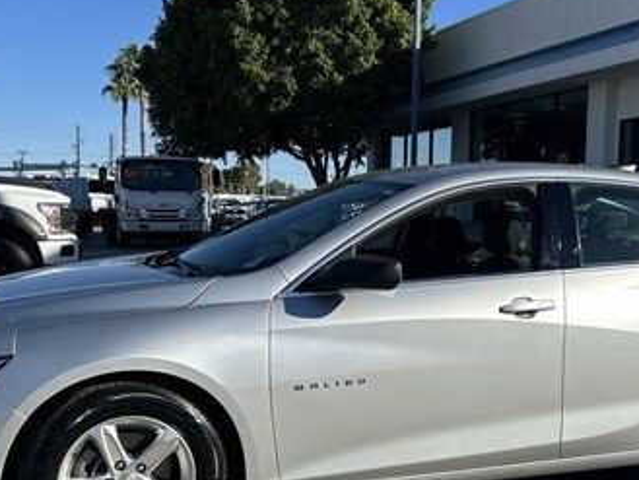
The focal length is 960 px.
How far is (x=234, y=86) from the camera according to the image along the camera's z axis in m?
26.4

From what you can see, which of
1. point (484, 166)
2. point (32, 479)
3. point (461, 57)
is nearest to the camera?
point (32, 479)

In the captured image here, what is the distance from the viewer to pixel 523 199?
4187 millimetres

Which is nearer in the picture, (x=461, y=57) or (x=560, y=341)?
(x=560, y=341)

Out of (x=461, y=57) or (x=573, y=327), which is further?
(x=461, y=57)

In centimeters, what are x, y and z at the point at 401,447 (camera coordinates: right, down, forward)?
(32, 82, 376)

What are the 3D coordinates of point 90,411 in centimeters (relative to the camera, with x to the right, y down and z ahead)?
(-81, 61, 343)

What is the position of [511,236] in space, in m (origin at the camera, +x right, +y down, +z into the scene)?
(0.83, -0.02, 4.13)

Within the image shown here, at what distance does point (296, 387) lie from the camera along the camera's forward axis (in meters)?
3.60

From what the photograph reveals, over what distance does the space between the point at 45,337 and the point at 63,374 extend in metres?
0.16

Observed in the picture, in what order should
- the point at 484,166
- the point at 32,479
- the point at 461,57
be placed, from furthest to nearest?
the point at 461,57, the point at 484,166, the point at 32,479

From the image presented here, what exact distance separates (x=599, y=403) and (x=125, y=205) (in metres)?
19.5

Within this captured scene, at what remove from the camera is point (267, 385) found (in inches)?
141

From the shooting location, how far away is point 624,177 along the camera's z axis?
172 inches

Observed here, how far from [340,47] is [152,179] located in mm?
6741

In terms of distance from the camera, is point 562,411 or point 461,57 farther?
point 461,57

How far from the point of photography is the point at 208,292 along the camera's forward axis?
369cm

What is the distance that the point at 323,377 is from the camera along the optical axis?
143 inches

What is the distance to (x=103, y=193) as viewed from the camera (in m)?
26.7

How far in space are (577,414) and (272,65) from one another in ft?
75.2

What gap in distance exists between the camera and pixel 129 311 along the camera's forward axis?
3.58 meters

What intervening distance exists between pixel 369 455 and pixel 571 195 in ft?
4.87

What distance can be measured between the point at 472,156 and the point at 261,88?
5.93m
